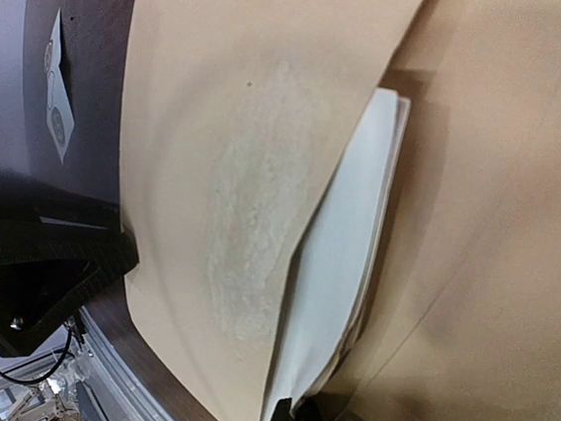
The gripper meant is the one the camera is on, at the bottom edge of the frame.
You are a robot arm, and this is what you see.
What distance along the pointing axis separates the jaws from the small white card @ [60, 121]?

About 155 millimetres

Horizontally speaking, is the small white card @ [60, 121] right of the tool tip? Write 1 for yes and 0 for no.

0

